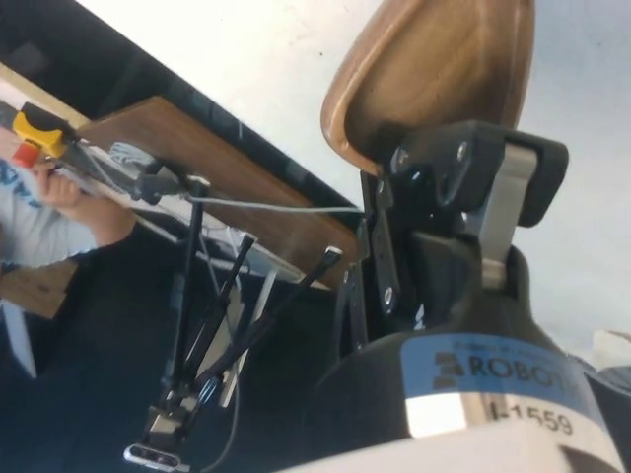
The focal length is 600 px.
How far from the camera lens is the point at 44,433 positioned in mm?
2705

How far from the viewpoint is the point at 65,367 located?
2877 millimetres

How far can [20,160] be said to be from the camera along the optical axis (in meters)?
1.093

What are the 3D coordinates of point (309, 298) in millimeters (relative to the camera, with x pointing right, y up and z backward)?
(-22, -128, -1490)

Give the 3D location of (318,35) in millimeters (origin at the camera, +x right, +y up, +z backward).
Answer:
(1, 138, -394)

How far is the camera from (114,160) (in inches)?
41.21

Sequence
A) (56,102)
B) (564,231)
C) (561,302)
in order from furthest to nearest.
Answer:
1. (56,102)
2. (561,302)
3. (564,231)

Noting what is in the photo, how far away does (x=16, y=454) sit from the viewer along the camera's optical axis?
277.8 cm

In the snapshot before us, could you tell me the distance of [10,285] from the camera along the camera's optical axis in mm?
2807

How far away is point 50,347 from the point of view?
119.44 inches

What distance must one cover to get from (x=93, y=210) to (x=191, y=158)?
0.722 m

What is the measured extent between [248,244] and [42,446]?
2.004 metres

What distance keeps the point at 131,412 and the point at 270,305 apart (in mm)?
1123

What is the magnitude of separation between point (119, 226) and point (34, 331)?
179.8 centimetres

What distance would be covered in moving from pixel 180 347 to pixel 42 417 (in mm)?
2172

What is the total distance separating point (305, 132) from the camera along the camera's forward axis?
1.785ft

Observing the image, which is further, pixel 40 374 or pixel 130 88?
pixel 40 374

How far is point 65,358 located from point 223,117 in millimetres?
2514

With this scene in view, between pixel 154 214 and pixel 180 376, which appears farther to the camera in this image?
pixel 154 214

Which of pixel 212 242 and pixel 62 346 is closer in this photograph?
pixel 212 242

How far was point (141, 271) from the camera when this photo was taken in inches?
111.92

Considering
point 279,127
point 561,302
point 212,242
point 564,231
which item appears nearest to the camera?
point 564,231

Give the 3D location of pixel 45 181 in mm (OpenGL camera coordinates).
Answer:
(-619, 148, -1376)
